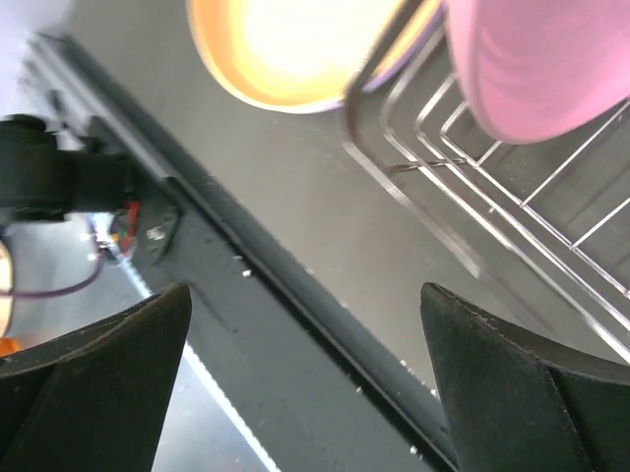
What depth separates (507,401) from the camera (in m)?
0.08

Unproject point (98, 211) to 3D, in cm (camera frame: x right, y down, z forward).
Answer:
(-22.3, -2.8, 39.4)

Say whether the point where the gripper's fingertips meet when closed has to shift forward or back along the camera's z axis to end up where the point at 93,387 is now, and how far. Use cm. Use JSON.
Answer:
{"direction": "back", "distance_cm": 6.7}

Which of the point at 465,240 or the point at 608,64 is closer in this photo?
the point at 608,64

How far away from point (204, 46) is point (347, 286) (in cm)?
21.0

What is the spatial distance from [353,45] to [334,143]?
0.215ft

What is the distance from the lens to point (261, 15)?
0.29 meters

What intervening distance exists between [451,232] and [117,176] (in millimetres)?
329

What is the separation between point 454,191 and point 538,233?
0.172ft

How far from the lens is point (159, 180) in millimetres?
392

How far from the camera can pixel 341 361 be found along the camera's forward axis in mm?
296

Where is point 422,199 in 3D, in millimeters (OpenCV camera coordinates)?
(69, -26, 247)

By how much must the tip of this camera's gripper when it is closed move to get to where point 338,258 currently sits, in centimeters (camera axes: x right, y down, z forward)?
(2.1, -0.6, 13.7)

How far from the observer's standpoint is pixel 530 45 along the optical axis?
116mm

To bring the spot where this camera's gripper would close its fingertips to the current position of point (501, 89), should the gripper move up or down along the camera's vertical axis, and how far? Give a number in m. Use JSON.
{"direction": "up", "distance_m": 0.065}

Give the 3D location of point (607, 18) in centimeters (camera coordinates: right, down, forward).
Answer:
(10.2, -7.7, 13.3)

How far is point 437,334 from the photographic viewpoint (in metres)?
0.13

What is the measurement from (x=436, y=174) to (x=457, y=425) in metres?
0.16

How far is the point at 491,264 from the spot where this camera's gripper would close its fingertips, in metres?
0.13

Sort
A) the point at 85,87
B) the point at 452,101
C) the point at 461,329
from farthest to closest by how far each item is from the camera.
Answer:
1. the point at 85,87
2. the point at 452,101
3. the point at 461,329

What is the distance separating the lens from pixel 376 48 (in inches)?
5.64

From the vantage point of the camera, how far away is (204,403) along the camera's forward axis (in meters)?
0.38

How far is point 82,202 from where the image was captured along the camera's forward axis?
368 millimetres

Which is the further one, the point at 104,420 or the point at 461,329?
the point at 461,329

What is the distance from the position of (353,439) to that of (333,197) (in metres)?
0.18

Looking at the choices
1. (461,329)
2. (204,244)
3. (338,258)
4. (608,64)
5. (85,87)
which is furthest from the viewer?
(85,87)

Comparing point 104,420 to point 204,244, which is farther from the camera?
point 204,244
